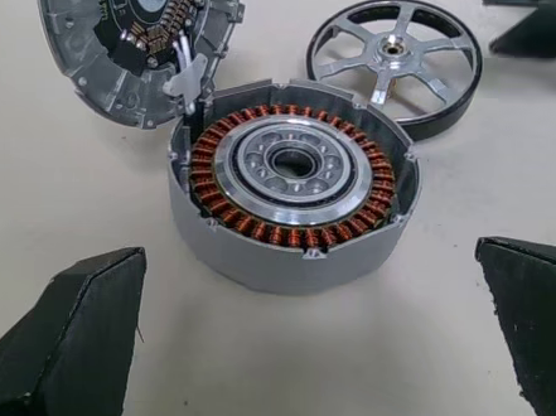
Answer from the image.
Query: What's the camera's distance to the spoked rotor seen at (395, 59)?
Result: Around 21.2 cm
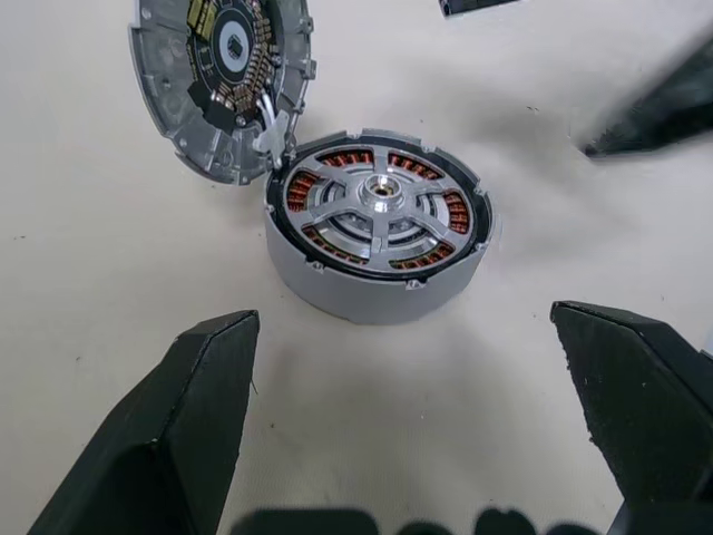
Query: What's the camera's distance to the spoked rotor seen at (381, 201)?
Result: Around 15.9 cm
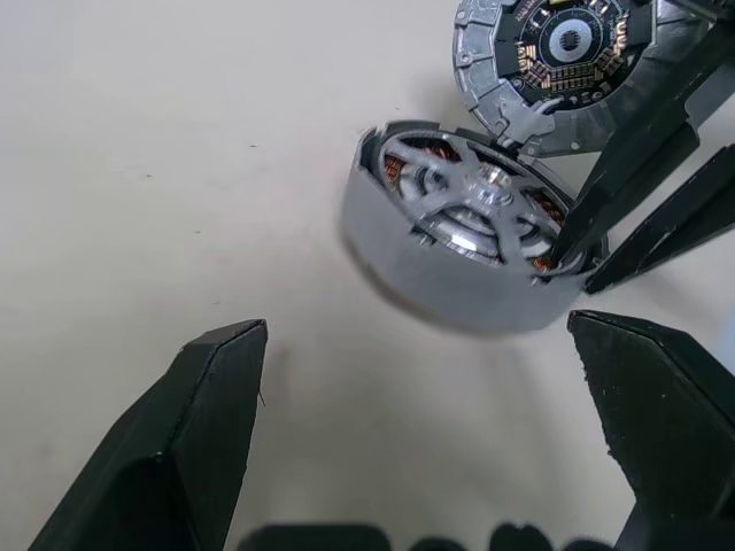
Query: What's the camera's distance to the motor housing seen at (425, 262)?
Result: Around 13.7 cm
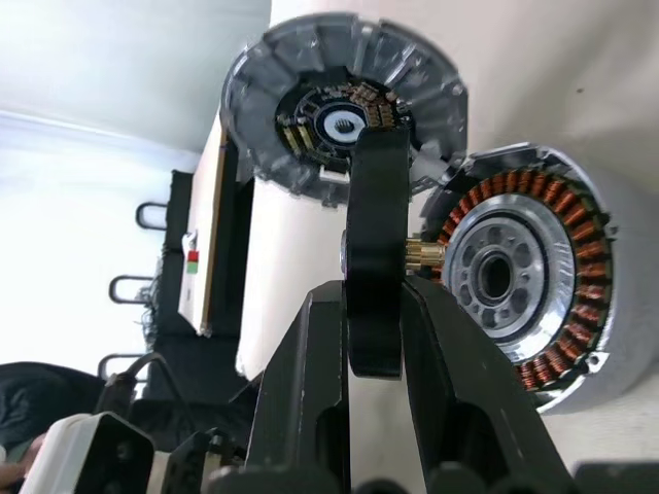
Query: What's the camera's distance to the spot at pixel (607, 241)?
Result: Around 11.4 cm
